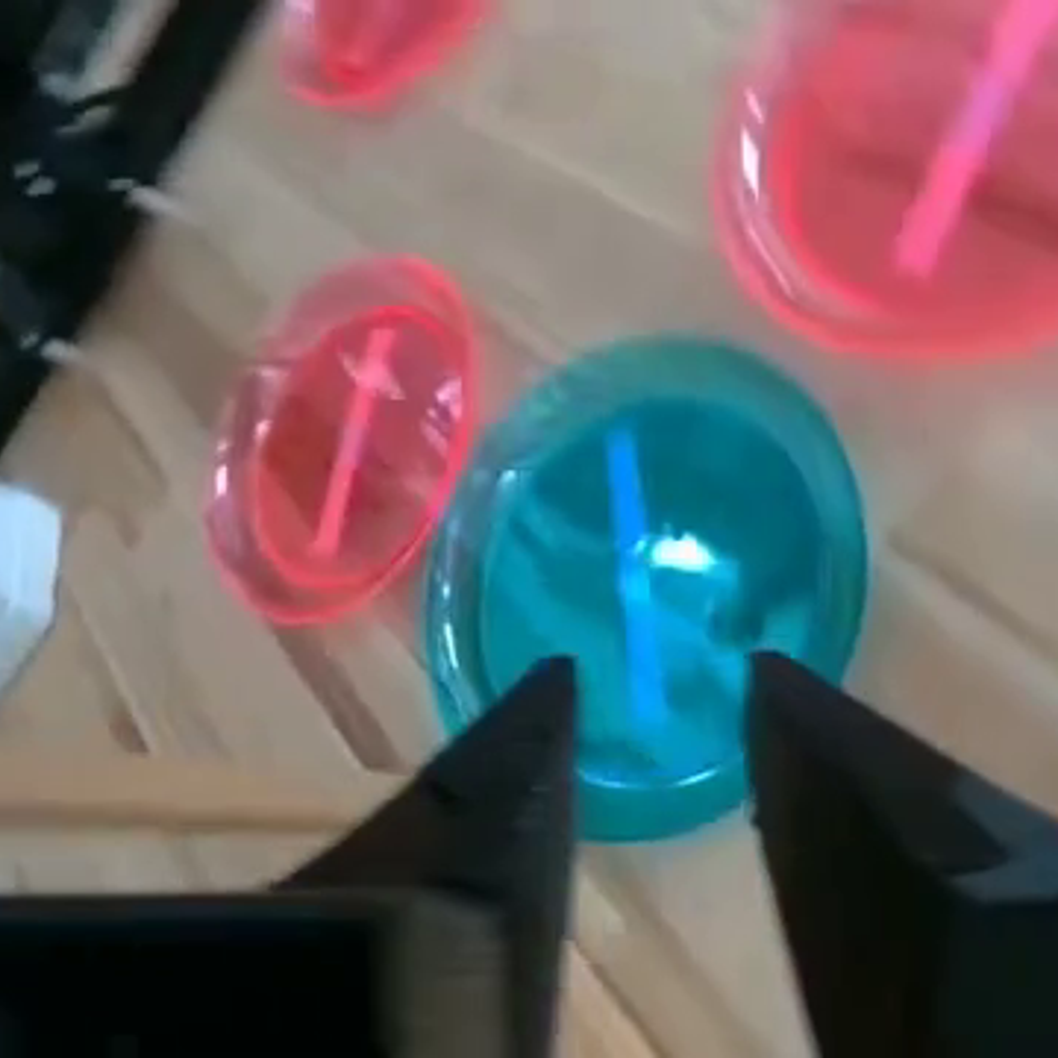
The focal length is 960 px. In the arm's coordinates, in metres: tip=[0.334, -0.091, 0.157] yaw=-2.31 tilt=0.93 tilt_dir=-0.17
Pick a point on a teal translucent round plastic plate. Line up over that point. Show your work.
Teal translucent round plastic plate: pixel (642, 589)
Spot straight below the gripper: (1002, 813)
Gap right in the image ≈ -0.096 m
Gap up in the image ≈ 0.074 m
Image right, in the arm's axes = (cos(yaw), sin(yaw)) = (cos(-2.31), sin(-2.31)) = (-0.674, -0.739)
Image up, in the arm's axes = (-sin(yaw), cos(yaw)) = (0.739, -0.674)
Move = gap right × image right + gap up × image up = -0.096 × (-0.674, -0.739) + 0.074 × (0.739, -0.674) = (0.119, 0.021) m
Target = tip + move = (0.334, -0.091) + (0.119, 0.021) = (0.453, -0.070) m
Distance to move = √(0.119² + 0.021²) = 0.121 m
Lined up before moving (within 0.02 m)? 0.121 ≥ 0.02, so no
